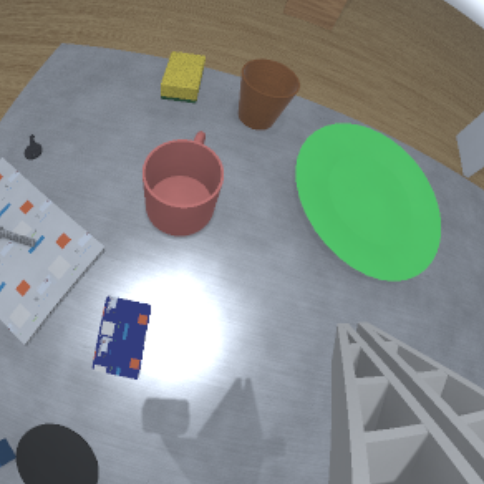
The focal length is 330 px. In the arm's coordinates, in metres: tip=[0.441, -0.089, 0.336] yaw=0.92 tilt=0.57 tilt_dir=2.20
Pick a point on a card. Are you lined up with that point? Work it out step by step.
Card: at (121, 337)
Going straight down, the gripper lands at: (235, 356)
Offset right in the image ≈ -0.128 m
Offset up in the image ≈ 0.016 m
Image right, in the arm's axes = (cos(yaw), sin(yaw)) = (cos(0.92), sin(0.92)) = (0.606, 0.796)
Image up, in the arm's axes = (-sin(yaw), cos(yaw)) = (-0.796, 0.606)
Move = offset right * image right + offset up * image up = -0.128 * (0.606, 0.796) + 0.016 * (-0.796, 0.606) = (-0.090, -0.092) m
New position = tip + move = (0.441, -0.089) + (-0.090, -0.092) = (0.351, -0.181) m
Length of the move = sqrt((-0.090)^2 + (-0.092)^2) = 0.129 m
Lined up (within 0.02 m)? 0.129 >= 0.02, so no
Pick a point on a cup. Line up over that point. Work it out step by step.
Cup: at (269, 82)
Going straight down, the gripper lands at: (235, 356)
Offset right in the image ≈ 0.039 m
Offset up in the image ≈ 0.379 m
Image right, in the arm's axes = (cos(yaw), sin(yaw)) = (cos(0.92), sin(0.92)) = (0.606, 0.796)
Image up, in the arm's axes = (-sin(yaw), cos(yaw)) = (-0.796, 0.606)
Move = offset right * image right + offset up * image up = 0.039 * (0.606, 0.796) + 0.379 * (-0.796, 0.606) = (-0.278, 0.261) m
New position = tip + move = (0.441, -0.089) + (-0.278, 0.261) = (0.163, 0.172) m
Length of the move = sqrt((-0.278)^2 + 0.261^2) = 0.381 m
Already lined up (within 0.02 m)? 0.381 >= 0.02, so no
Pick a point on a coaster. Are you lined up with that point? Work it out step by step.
Coaster: at (57, 464)
Going straight down, the gripper lands at: (235, 356)
Offset right in the image ≈ -0.200 m
Offset up in the image ≈ -0.138 m
Image right, in the arm's axes = (cos(yaw), sin(yaw)) = (cos(0.92), sin(0.92)) = (0.606, 0.796)
Image up, in the arm's axes = (-sin(yaw), cos(yaw)) = (-0.796, 0.606)
Move = offset right * image right + offset up * image up = -0.200 * (0.606, 0.796) + (-0.138) * (-0.796, 0.606) = (-0.011, -0.243) m
New position = tip + move = (0.441, -0.089) + (-0.011, -0.243) = (0.430, -0.332) m
Length of the move = sqrt((-0.011)^2 + (-0.243)^2) = 0.243 m
Lined up (within 0.02 m)? 0.243 >= 0.02, so no
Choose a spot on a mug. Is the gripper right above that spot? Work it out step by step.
Mug: at (181, 184)
Going straight down, the gripper lands at: (235, 356)
Offset right in the image ≈ -0.072 m
Offset up in the image ≈ 0.209 m
Image right, in the arm's axes = (cos(yaw), sin(yaw)) = (cos(0.92), sin(0.92)) = (0.606, 0.796)
Image up, in the arm's axes = (-sin(yaw), cos(yaw)) = (-0.796, 0.606)
Move = offset right * image right + offset up * image up = -0.072 * (0.606, 0.796) + 0.209 * (-0.796, 0.606) = (-0.210, 0.069) m
New position = tip + move = (0.441, -0.089) + (-0.210, 0.069) = (0.231, -0.020) m
Length of the move = sqrt((-0.210)^2 + 0.069^2) = 0.221 m
Lined up (within 0.02 m)? 0.221 >= 0.02, so no
